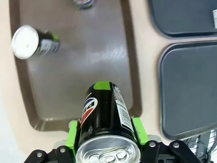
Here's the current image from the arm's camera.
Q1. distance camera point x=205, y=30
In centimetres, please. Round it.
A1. Approximately 35cm

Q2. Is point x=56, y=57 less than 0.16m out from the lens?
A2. Nope

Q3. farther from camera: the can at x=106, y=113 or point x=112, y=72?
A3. Point x=112, y=72

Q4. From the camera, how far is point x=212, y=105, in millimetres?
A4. Approximately 390mm

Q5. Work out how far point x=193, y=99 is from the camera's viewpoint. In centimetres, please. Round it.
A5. Approximately 38cm

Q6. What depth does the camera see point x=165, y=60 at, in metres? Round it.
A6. Approximately 0.36m

